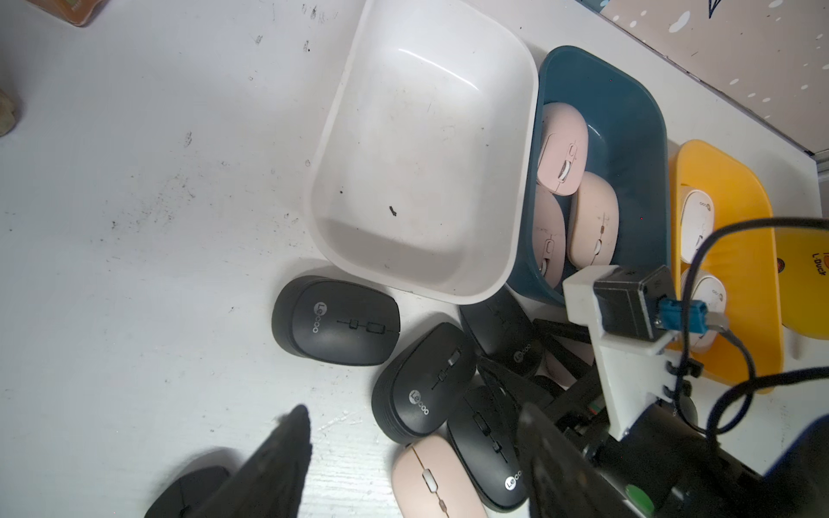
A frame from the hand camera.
TCP to the blue bin at (580, 81), side/vertical/depth components?
18.0 centimeters right, 10.1 centimeters up, 29.4 centimeters forward
Is the black mouse at (421, 383) left or right of the gripper, and by how much?
0.7 centimeters right
how much further does the gripper need to advance to be level with the black mouse at (421, 383)
9.6 centimeters
